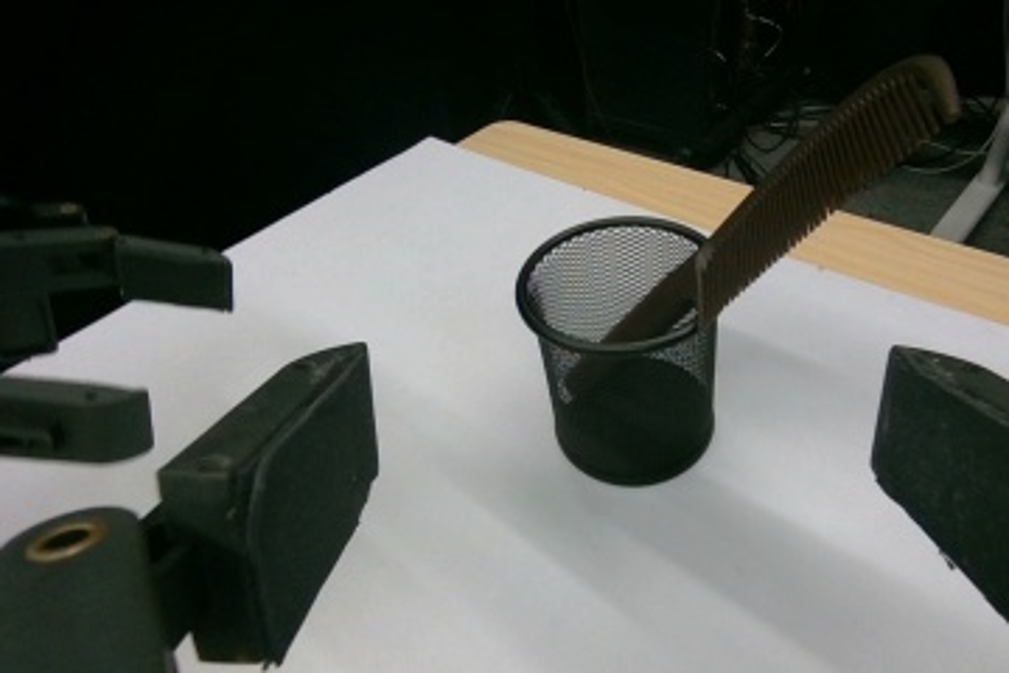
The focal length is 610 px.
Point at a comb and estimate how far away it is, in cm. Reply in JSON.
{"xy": [892, 116], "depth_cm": 17.5}
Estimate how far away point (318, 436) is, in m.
0.075
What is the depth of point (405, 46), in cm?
140.3
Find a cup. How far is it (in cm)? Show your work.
Pixel: (634, 422)
Endpoints: (602, 219), (640, 483)
Size in pixels = sqrt((640 - 602)^2 + (483 - 219)^2) = 267 px
Real size ≈ 12.6 cm
Depth = focal length * real size / size in pixels = 610 * 12.6 / 267 = 28.8 cm
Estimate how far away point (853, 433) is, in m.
0.300
